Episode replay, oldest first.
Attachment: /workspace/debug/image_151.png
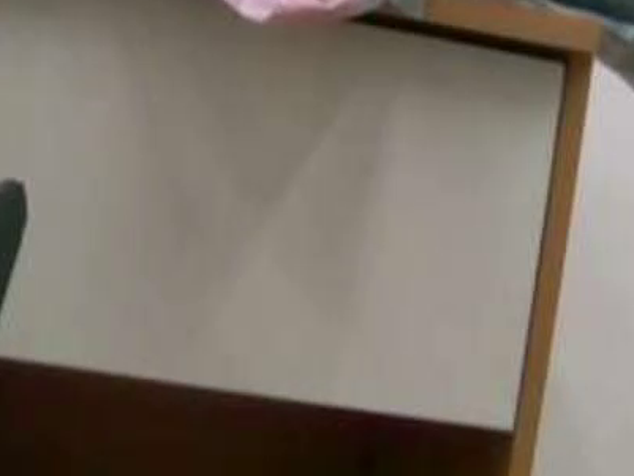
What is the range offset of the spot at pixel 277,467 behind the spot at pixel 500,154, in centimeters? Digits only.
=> 35.1
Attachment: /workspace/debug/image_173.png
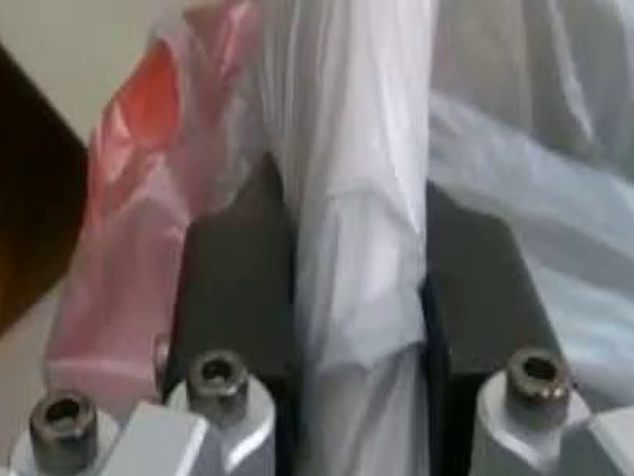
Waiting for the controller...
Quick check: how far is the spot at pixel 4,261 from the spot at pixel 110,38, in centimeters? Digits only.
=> 32.9
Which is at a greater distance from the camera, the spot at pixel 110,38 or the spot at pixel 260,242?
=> spot at pixel 110,38
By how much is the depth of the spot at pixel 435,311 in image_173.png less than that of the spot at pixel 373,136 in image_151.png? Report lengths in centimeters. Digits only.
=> 26.6
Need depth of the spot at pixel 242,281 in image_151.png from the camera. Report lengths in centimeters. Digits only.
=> 37.2
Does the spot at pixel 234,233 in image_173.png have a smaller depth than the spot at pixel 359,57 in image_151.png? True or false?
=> True.
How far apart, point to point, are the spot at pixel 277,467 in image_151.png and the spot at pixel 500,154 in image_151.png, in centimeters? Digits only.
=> 41.9
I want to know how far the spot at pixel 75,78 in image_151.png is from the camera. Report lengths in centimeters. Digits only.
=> 34.6
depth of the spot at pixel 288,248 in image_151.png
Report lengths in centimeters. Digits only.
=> 37.2
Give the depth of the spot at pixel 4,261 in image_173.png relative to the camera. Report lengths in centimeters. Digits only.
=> 70.5
